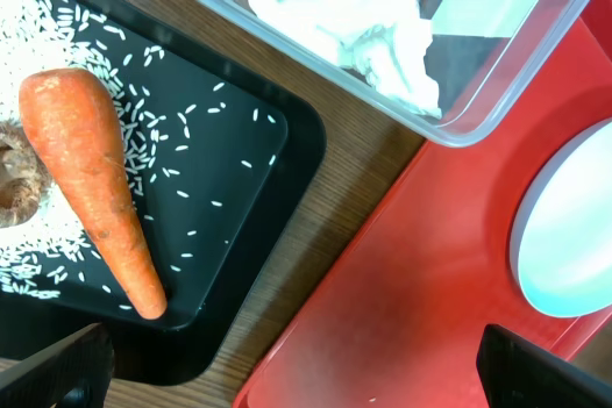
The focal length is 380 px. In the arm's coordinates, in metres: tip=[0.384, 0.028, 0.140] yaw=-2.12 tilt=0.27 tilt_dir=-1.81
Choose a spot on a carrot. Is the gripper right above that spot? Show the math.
Carrot: at (69, 115)
Where the gripper would land: (234, 178)
Offset right in the picture ≈ -0.071 m
Offset up in the picture ≈ 0.046 m
Picture right, in the arm's axes = (cos(yaw), sin(yaw)) = (cos(-2.12), sin(-2.12)) = (-0.522, -0.853)
Picture up, in the arm's axes = (-sin(yaw), cos(yaw)) = (0.853, -0.522)
Move = offset right * picture right + offset up * picture up = -0.071 * (-0.522, -0.853) + 0.046 * (0.853, -0.522) = (0.076, 0.037) m
New position = tip + move = (0.384, 0.028) + (0.076, 0.037) = (0.460, 0.065) m
Length of the move = sqrt(0.076^2 + 0.037^2) = 0.085 m
Lined up (within 0.02 m)? 0.085 >= 0.02, so no
